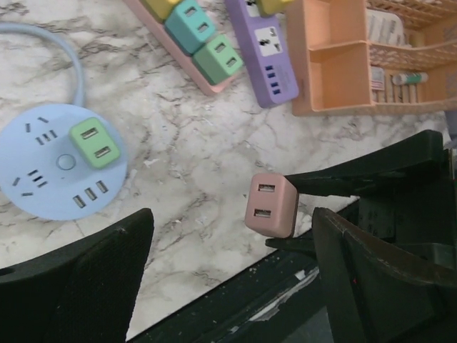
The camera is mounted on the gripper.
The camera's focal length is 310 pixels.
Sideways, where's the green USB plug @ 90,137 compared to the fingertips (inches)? 4.8 in to the left.
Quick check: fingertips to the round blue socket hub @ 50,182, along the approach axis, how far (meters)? 0.093 m or so.
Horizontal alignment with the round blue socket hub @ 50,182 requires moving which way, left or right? My answer: left.
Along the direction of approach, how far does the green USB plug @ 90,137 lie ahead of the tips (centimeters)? Looks like 10.6 cm.
